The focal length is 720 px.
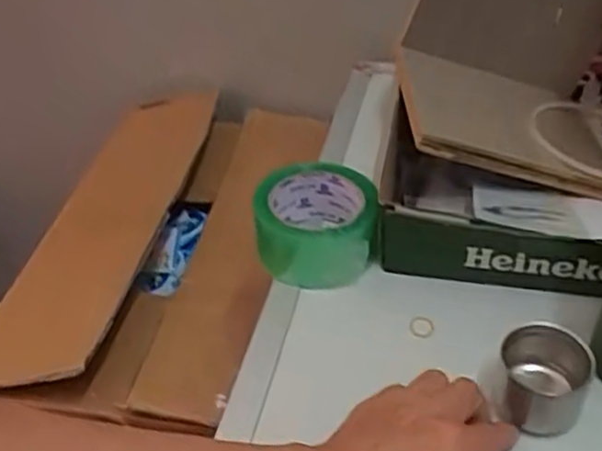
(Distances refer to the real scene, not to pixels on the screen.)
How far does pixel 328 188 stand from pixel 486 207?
139 millimetres

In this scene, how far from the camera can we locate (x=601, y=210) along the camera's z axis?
2.117ft

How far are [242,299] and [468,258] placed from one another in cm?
27.0

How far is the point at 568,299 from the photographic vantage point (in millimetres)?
585

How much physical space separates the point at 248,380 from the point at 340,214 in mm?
221

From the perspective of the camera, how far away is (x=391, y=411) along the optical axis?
446mm

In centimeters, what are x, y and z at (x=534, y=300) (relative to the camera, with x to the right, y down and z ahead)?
(19.4, 6.3, 59.4)

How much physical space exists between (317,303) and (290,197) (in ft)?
0.337

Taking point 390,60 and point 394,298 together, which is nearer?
point 394,298

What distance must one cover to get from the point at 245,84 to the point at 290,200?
1.532 ft

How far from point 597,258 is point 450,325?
140 mm

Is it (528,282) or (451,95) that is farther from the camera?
(451,95)

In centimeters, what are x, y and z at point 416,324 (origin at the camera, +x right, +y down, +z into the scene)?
(9.3, 7.9, 57.4)

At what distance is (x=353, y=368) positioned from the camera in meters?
0.702

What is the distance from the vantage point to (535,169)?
24.71 inches

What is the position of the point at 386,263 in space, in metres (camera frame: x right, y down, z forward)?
(0.073, 0.032, 0.613)

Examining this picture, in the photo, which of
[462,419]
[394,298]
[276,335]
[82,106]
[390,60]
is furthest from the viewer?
[82,106]

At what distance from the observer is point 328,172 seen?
631 millimetres

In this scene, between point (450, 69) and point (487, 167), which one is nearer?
point (487, 167)

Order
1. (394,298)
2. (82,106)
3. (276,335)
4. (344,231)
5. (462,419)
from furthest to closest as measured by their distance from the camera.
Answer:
(82,106), (276,335), (394,298), (344,231), (462,419)

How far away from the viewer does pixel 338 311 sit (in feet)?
2.195

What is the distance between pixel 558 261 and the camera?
1.832 feet

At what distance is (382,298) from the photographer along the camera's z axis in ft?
2.087
